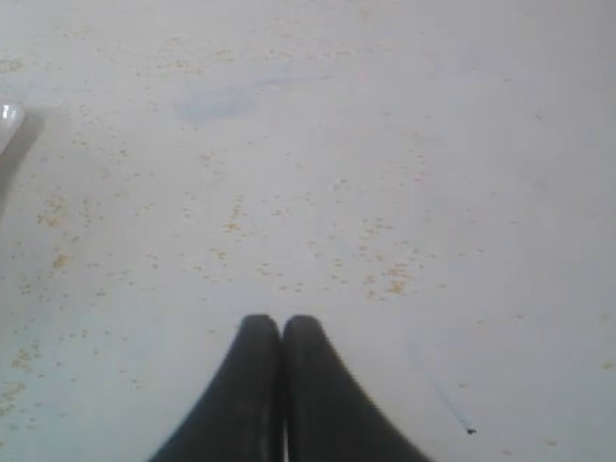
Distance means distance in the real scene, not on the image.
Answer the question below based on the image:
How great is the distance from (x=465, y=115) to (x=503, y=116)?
21 mm

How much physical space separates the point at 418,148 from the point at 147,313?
180 millimetres

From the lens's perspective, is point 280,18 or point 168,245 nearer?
point 168,245

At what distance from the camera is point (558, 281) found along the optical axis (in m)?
0.316

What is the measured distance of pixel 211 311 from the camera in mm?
323

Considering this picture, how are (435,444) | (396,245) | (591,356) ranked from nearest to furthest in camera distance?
(435,444) < (591,356) < (396,245)

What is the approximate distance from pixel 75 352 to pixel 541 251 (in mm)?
222

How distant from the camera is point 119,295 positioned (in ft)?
1.104

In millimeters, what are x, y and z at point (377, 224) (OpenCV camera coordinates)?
(36, -3, 354)

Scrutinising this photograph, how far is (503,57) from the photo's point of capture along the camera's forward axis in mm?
460

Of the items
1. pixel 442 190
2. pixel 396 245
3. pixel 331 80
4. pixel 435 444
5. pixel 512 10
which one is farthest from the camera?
pixel 512 10

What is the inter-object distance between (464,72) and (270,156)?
14.6cm

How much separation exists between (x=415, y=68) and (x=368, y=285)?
0.198 meters

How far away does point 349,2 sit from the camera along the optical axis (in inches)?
21.51

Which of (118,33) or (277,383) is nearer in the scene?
(277,383)

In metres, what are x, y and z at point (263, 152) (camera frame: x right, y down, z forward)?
(-0.027, -0.047, 0.410)

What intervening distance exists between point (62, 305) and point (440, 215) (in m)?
0.195

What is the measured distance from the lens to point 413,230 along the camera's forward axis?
13.75 inches

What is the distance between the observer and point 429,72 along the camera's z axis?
45.6 centimetres

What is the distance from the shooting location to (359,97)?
44.3 centimetres

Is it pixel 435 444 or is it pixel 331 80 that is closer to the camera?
pixel 435 444

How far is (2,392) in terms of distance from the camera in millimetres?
302

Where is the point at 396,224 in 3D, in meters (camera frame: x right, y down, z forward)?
(0.045, -0.003, 0.353)
